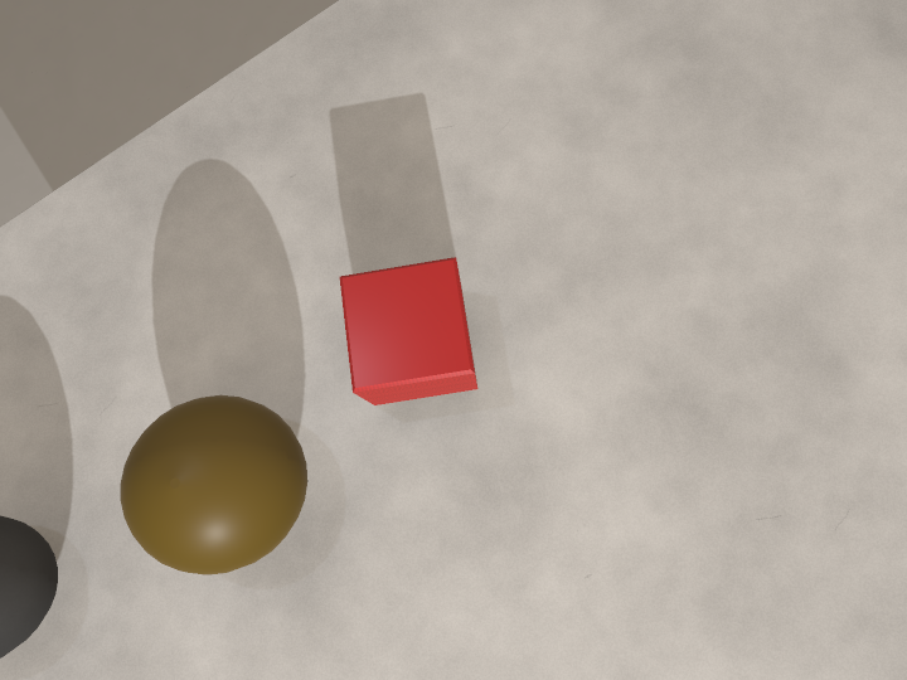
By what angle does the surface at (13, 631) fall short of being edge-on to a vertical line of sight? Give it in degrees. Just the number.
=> 12
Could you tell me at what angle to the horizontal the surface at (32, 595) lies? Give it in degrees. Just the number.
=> 82
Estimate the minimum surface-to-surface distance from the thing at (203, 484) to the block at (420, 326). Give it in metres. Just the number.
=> 0.030
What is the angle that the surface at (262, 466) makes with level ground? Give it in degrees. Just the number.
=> 50
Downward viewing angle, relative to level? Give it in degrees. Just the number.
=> 77
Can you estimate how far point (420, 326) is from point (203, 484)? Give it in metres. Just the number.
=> 0.093
